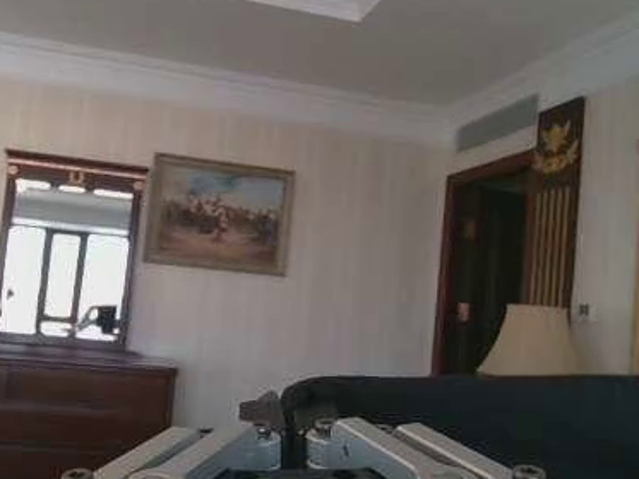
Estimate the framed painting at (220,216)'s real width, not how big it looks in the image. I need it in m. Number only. 0.812
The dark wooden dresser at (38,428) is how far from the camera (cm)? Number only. 306.8
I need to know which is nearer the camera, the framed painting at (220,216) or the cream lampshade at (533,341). cream lampshade
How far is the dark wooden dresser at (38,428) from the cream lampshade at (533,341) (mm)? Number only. 2161
